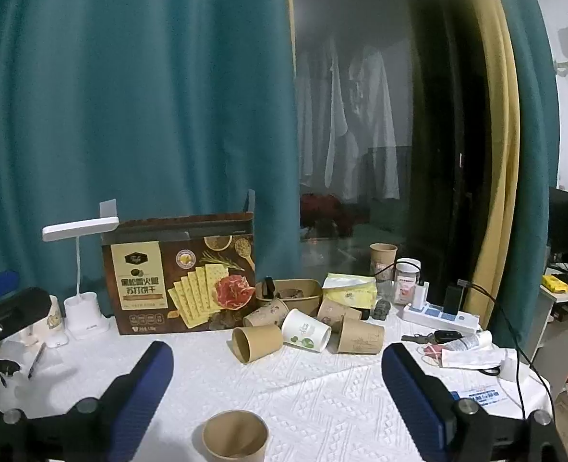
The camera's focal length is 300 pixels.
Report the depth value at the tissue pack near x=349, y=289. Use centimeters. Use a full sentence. The depth of the tissue pack near x=349, y=289 is 65.0 centimeters.
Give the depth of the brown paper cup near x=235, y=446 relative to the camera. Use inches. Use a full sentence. Measured from the camera, the brown paper cup near x=235, y=446 is 11.6 inches away.
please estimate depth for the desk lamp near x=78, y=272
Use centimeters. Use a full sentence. The camera is separated from the desk lamp near x=78, y=272 by 56.5 centimeters.
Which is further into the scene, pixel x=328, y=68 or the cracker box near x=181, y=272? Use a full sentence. Between pixel x=328, y=68 and the cracker box near x=181, y=272, the one lying at greater depth is pixel x=328, y=68.
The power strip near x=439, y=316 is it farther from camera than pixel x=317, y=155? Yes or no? no
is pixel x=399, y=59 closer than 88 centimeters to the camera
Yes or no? no
